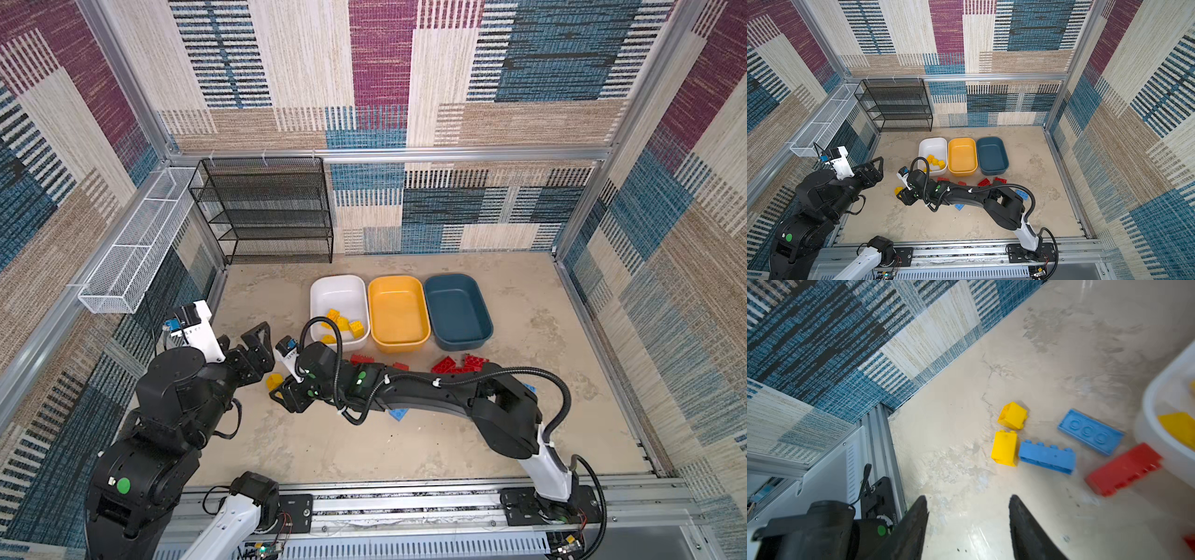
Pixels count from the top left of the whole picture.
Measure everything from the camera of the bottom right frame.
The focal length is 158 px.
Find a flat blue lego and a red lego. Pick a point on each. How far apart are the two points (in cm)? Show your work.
Flat blue lego: at (1091, 431), depth ≈ 20.7 cm
Red lego: at (1123, 469), depth ≈ 16.4 cm
Gap across the image ≈ 3.4 cm
Depth gap = 20.7 − 16.4 = 4.3 cm
Distance = √(gap across the image² + depth gap²) = √(3.4² + 4.3²) = 5.5 cm
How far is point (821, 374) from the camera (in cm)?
35.4
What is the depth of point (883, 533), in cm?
24.8
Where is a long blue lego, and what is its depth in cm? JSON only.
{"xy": [1047, 456], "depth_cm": 19.6}
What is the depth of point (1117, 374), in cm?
23.2
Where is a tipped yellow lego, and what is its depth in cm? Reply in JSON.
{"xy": [1012, 416], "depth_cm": 24.7}
